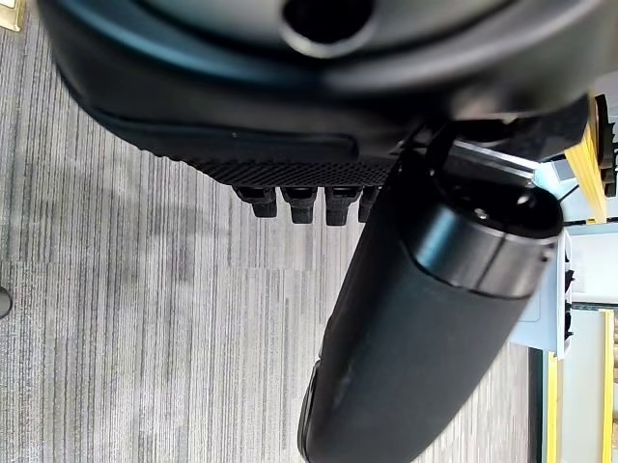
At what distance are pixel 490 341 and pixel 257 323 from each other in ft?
2.597

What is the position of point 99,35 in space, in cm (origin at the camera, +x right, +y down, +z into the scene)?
(-3.3, -3.1, 4.3)

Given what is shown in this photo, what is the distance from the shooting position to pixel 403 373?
7.2cm

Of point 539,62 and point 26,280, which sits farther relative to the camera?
point 26,280

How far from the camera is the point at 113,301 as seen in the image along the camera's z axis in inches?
22.83

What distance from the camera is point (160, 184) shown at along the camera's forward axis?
63.7 cm

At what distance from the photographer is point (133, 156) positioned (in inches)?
23.68

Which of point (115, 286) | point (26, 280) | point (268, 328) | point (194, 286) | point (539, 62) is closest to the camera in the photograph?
point (539, 62)

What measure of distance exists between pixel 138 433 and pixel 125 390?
9.9 cm

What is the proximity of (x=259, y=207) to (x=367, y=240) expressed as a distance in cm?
10.5

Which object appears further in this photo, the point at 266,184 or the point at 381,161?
the point at 266,184

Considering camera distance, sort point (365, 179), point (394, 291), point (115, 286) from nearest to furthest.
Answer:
1. point (394, 291)
2. point (365, 179)
3. point (115, 286)

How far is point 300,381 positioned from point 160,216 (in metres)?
0.626

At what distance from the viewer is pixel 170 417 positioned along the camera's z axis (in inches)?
25.56

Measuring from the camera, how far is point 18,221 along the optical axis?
0.489 metres

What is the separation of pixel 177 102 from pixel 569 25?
6.0 cm

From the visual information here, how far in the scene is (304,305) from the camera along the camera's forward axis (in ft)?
3.041

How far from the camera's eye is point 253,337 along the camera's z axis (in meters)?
0.795

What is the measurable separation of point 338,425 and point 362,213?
4.01 inches

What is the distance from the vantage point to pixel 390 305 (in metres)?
0.065

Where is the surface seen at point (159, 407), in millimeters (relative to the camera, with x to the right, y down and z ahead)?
(-348, 351, 635)

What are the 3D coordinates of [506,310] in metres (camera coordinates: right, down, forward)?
(0.039, 0.014, 0.063)

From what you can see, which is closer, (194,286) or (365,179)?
(365,179)
